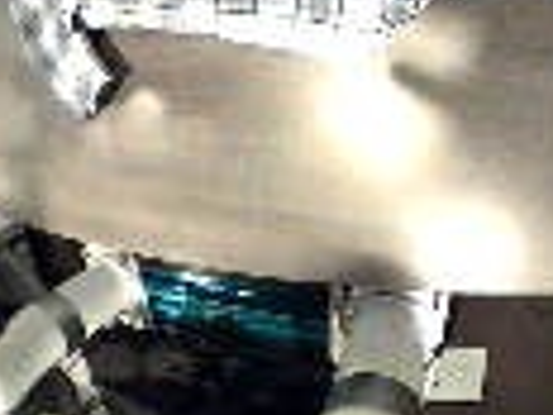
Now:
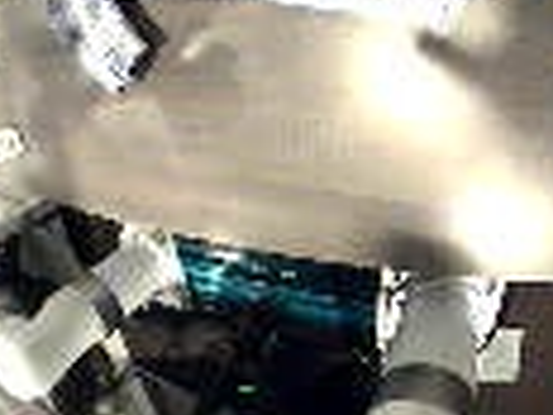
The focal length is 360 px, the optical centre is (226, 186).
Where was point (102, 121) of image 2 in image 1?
[70, 146]
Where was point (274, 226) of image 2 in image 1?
[228, 246]
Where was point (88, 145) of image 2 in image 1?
[56, 169]
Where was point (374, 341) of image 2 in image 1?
[326, 356]
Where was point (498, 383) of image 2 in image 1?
[462, 403]
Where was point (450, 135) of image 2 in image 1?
[384, 160]
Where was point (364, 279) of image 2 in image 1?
[317, 296]
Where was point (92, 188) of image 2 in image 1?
[60, 210]
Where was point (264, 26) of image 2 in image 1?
[220, 59]
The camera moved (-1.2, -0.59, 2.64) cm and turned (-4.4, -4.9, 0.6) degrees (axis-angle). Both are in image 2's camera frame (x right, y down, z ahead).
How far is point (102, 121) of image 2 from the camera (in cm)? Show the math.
Same point in image 1: (70, 146)
Lens distortion: too large to triangulate
Estimated depth ~ 42.8 cm
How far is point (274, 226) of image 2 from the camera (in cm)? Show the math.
Same point in image 1: (228, 246)
Lens distortion: small
With the camera's turn undone = (228, 246) rotated by (4.4, 4.9, -0.6) degrees = (259, 218)
Disparity in x = 259 - 274 = -15 px
Pixels from centre = 259 - 226 = 33 px
Depth = (focal length * move right - pixels from centre * move ahead) / disparity = (360 * (-1.2) - 33 * 2.64) / (-15) = (-432 - 87.12) / (-15) = -519.12 / (-15) = 34.6 cm
